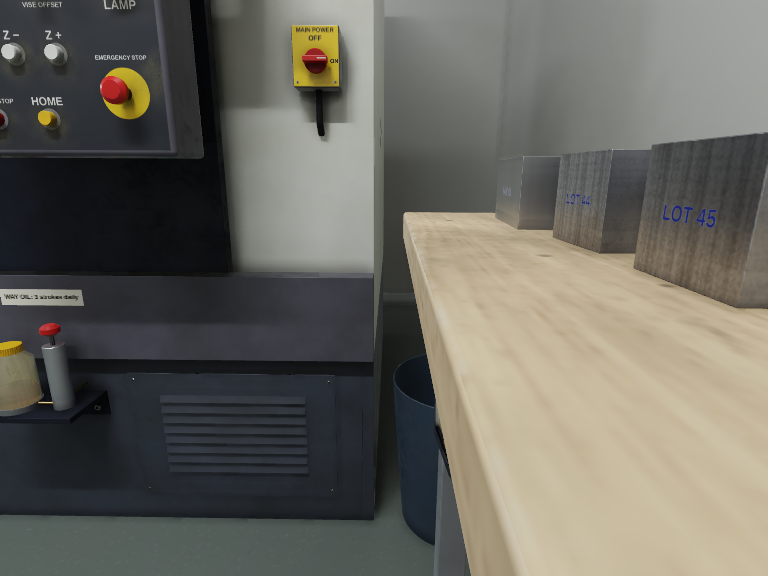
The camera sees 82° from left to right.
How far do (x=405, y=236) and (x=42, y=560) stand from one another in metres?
1.301

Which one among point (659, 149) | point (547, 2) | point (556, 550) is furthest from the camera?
point (547, 2)

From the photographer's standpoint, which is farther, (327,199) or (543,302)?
(327,199)

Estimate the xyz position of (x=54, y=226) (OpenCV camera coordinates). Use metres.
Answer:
(-0.771, -0.144, 1.027)

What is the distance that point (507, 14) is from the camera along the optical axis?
2778 mm

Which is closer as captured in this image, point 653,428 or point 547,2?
point 653,428

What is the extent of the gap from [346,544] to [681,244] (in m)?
1.205

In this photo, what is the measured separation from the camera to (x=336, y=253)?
1076mm

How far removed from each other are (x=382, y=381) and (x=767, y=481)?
204.0 centimetres

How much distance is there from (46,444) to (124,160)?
81.7 centimetres

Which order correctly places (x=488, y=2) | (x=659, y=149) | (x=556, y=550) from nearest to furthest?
(x=556, y=550), (x=659, y=149), (x=488, y=2)

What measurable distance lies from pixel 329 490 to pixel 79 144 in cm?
100.4

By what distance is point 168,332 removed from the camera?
1.077 metres

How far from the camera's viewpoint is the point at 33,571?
1082 mm

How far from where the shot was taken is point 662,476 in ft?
0.266

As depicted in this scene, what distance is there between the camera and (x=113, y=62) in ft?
2.369

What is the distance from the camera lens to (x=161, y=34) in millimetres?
712

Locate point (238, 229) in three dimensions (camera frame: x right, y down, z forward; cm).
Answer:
(-35.3, -14.2, 106.4)

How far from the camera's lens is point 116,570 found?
1085mm

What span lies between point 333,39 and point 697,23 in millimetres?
887

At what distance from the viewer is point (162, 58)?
0.720 m

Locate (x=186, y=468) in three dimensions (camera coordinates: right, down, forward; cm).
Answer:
(-54.1, 49.5, 120.3)

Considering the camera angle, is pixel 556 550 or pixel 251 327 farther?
pixel 251 327
